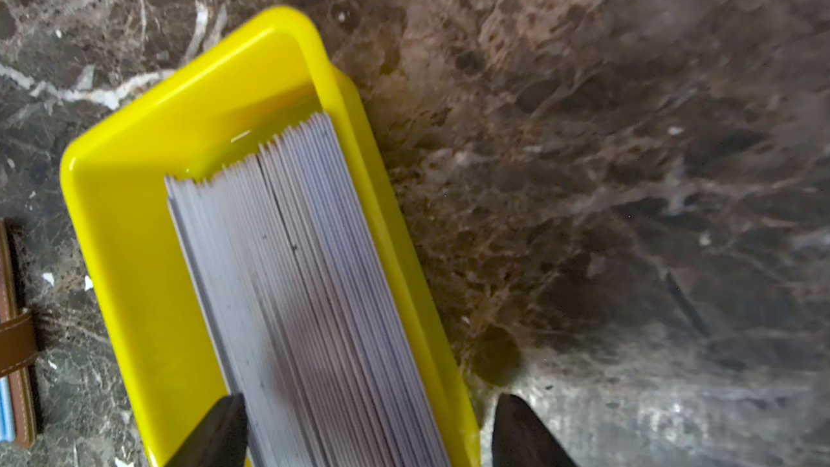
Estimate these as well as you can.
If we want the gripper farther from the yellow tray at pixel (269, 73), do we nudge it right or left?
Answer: right
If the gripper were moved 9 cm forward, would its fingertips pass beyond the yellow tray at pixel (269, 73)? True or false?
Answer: true
